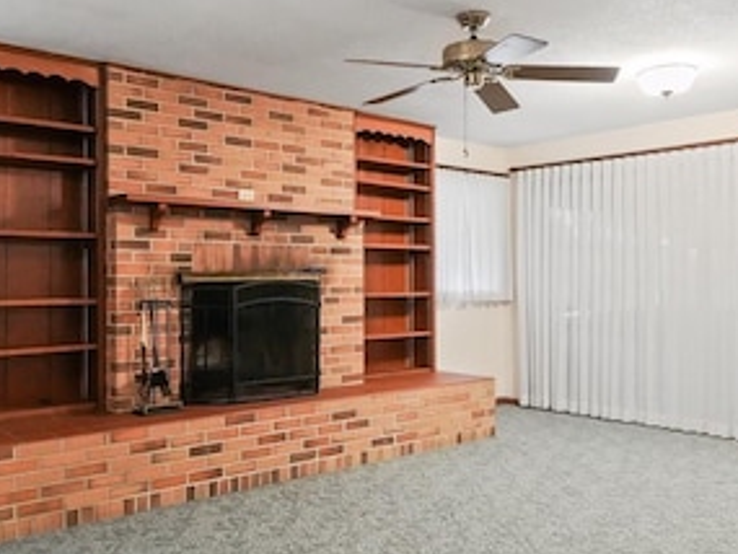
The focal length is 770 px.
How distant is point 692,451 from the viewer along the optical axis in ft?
17.8

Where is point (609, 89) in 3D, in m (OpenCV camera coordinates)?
(1.65, -1.28, 5.37)

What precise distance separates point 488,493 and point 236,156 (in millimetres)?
2725

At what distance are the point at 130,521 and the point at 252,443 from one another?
2.96ft

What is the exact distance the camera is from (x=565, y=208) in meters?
7.08

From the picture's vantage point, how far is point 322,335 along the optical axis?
5683 millimetres

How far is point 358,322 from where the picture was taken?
5923mm

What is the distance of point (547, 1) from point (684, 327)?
3517 mm

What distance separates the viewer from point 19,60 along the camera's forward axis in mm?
4402

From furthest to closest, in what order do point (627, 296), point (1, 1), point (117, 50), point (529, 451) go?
point (627, 296)
point (529, 451)
point (117, 50)
point (1, 1)

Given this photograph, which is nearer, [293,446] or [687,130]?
[293,446]

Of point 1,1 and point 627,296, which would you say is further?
point 627,296

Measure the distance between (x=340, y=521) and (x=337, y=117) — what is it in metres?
3.17

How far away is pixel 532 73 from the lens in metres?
3.80

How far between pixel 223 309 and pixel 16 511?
1.73m

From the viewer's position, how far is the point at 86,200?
477 cm

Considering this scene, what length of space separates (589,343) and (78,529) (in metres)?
4.65

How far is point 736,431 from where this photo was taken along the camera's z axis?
5875 mm

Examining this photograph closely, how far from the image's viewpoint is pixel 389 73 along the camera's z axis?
4.96 m

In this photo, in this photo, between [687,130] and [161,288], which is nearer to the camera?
[161,288]

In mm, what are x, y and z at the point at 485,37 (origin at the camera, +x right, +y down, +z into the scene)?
(602, -1230, 4063)

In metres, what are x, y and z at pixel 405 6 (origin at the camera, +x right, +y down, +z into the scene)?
(0.17, -1.27, 3.71)

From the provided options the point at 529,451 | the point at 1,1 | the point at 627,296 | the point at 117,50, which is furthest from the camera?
the point at 627,296
